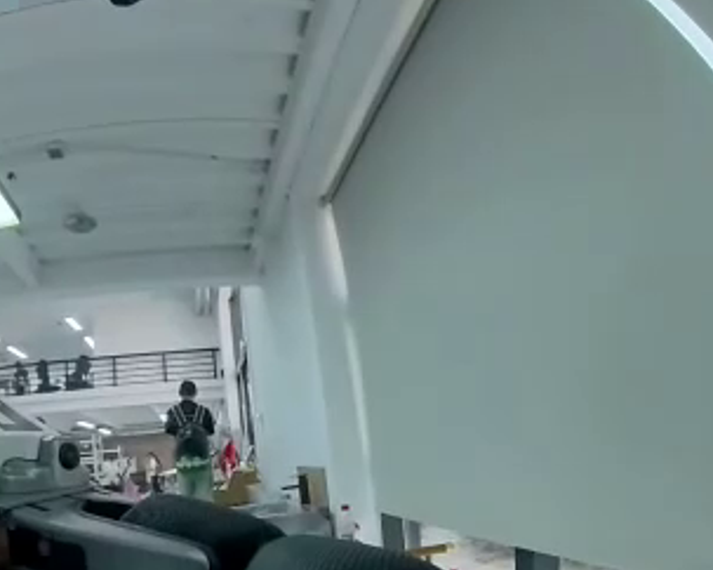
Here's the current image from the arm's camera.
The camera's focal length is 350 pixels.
### Is point (1, 133) less than 100 cm out from the lens?
Nope.

### How far off is point (234, 118) from whoever took this picture?
213 cm.

### Depth to point (88, 394), please.
317 cm.

### Tell me the distance between the camera and point (29, 387).
294 cm.

### Does point (478, 443) fall at a range of less than 150 cm from the camera?
Yep.

### Depth reading at point (365, 399)?
189 cm.

### Under 260 cm from the camera, point (438, 323)?
Yep.

